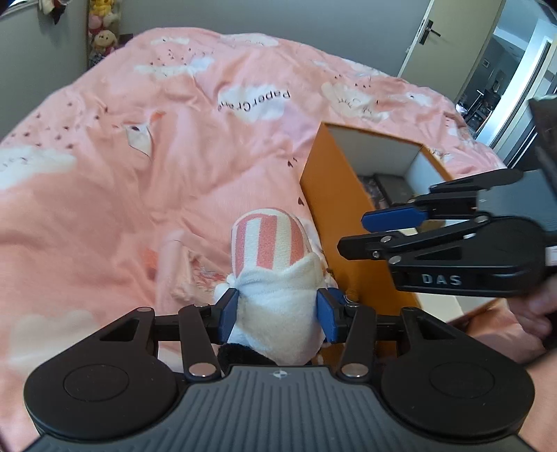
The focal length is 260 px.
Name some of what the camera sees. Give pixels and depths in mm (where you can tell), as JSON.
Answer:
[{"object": "pink bedcover", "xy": [139, 173], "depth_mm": 312}, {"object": "orange box", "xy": [331, 194], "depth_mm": 300}, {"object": "plush toy", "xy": [269, 250], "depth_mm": 148}, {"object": "door", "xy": [449, 38]}]

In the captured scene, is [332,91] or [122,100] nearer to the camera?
[122,100]

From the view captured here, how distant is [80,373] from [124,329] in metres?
0.03

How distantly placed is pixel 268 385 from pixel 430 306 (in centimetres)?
32.2

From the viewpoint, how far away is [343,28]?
123.2 cm

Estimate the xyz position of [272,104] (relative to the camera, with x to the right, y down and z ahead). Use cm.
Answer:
(-1.2, -25.0, 46.1)

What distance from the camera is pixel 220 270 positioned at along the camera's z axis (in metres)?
0.26

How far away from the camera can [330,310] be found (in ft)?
0.35

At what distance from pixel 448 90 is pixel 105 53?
104.75 inches

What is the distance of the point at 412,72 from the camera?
1461 millimetres

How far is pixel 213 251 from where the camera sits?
270mm

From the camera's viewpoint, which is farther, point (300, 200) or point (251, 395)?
point (300, 200)

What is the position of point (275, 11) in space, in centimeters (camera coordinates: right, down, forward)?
(-1.6, -133.8, 113.2)

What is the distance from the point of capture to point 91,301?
0.16m

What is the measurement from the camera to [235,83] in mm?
481

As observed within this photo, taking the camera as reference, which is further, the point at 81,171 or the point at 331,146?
the point at 331,146

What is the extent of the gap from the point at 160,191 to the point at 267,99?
11.36 inches

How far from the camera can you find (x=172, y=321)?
8.9 centimetres
